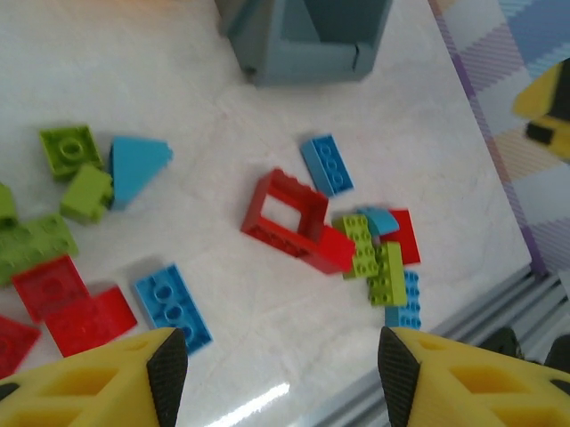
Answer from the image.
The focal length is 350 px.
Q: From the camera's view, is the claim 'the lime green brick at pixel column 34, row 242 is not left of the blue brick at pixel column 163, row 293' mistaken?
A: Yes.
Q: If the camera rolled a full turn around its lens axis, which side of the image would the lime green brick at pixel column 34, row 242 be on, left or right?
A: Left.
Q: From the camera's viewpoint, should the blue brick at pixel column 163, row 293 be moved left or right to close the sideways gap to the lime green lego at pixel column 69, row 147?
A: Left.
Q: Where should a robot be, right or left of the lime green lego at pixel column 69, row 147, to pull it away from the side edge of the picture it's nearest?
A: Right.
